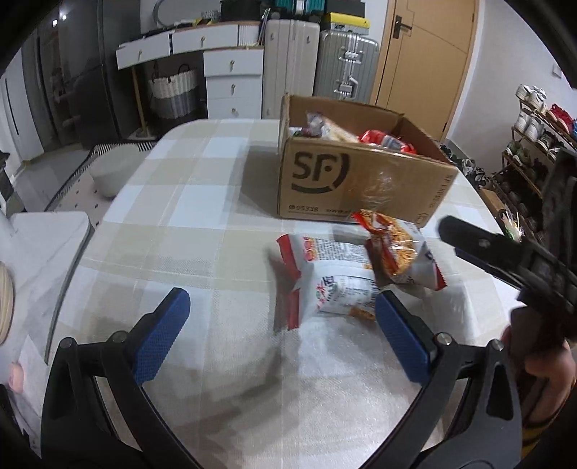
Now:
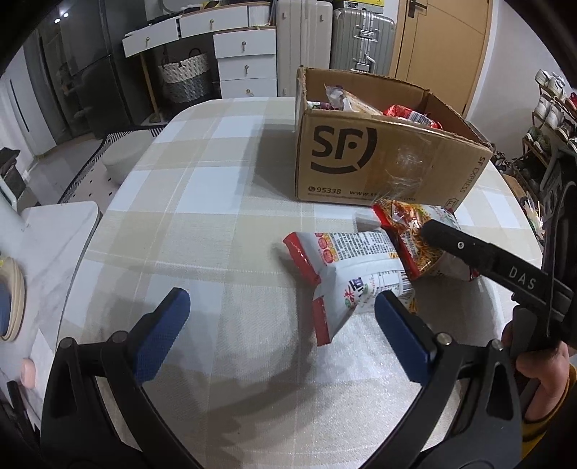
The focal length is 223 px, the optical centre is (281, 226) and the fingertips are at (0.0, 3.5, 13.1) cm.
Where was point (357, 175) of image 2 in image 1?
[333, 195]
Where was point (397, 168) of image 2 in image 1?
[369, 188]
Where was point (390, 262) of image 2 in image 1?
[363, 271]
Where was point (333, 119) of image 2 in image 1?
[311, 146]
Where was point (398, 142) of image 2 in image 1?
[369, 165]
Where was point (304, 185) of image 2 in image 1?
[285, 204]
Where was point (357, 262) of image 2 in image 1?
[335, 265]
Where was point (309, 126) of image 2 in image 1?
[290, 152]
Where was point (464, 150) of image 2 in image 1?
[431, 169]
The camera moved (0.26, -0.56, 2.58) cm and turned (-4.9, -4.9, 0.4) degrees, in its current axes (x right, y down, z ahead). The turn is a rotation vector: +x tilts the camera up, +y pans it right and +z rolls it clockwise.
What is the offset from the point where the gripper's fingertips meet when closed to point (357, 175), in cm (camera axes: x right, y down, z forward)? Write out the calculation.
Match in image 1: (333, 195)
Lens distortion: small
Without the rotation = (333, 195) rotated by (4.9, 4.9, -0.4) degrees = (354, 174)
Shift in x = 354 - 357 = -3 px, too small to triangulate
Depth ≈ 19.1 cm
Right of the camera ≈ 6.9 cm
Down from the camera ≈ -4.7 cm
Offset = (right, down, depth) - fingertips = (6.9, -4.7, 19.1) - (0.0, 3.5, 13.1) = (6.9, -8.2, 6.0) cm
Would closing now pinch that exact spot? no
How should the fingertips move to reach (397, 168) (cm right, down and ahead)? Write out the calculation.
Match in image 1: (369, 188)
Lens distortion: too large to triangulate
Depth ≈ 17.6 cm
Right of the camera ≈ 10.4 cm
Down from the camera ≈ -5.3 cm
Offset = (right, down, depth) - fingertips = (10.4, -5.3, 17.6) - (0.0, 3.5, 13.1) = (10.4, -8.8, 4.5) cm
Would closing now pinch that exact spot? no
